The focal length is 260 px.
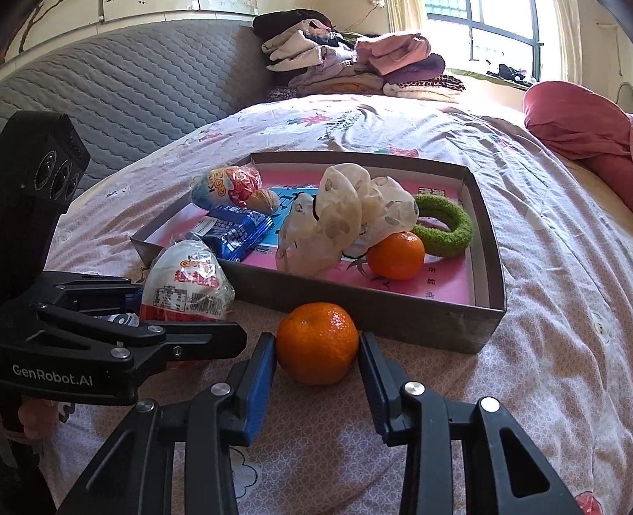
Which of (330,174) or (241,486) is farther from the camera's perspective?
(330,174)

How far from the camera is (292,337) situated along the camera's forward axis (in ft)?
0.35

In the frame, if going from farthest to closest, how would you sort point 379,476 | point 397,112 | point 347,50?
point 347,50 > point 397,112 > point 379,476

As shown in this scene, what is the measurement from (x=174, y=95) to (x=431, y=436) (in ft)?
3.64

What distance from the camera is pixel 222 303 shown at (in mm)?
126

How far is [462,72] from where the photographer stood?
5.992ft

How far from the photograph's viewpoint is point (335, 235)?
14.0cm

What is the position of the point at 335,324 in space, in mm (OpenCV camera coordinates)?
(8, 29, 109)

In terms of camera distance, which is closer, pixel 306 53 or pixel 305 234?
pixel 305 234

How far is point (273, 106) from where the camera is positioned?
81.0 centimetres

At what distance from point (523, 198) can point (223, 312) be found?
1.148 feet

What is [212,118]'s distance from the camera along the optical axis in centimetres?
92.5

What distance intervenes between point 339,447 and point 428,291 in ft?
0.36

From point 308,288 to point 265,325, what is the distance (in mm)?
40

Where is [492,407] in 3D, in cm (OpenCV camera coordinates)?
(5.6, 4.6, 5.8)

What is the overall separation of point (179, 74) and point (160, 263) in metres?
1.05

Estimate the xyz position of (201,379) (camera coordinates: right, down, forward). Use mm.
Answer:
(-68, 70, 129)

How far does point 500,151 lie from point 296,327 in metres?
0.49

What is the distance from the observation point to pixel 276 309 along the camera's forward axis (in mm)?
165

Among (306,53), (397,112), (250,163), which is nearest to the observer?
(250,163)

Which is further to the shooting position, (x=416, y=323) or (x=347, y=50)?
(x=347, y=50)

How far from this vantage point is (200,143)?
1.869ft

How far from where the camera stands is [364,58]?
98.4 centimetres
